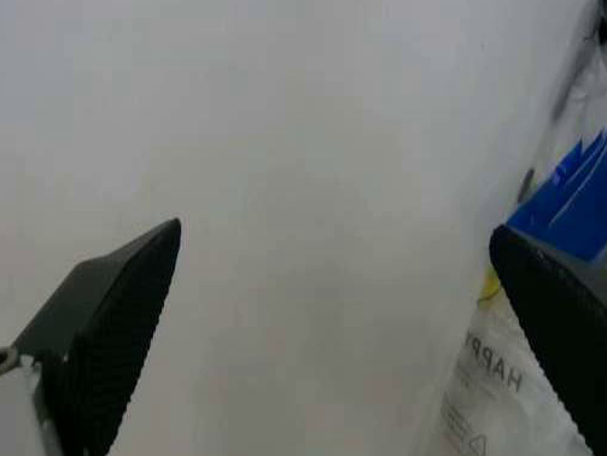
* **Euclidean distance pixel (350, 92) to pixel (103, 276) (centimetres):** 32.8
* **Euclidean distance pixel (196, 290) to pixel (374, 112) (centimetres):** 22.9
* **Euclidean distance pixel (202, 233) to pixel (36, 264) (centimetres):** 16.5
* **farther from camera (pixel (366, 428) vs pixel (350, 92)):** pixel (366, 428)
* **pixel (36, 264) camera distance (centimetres):** 38.9
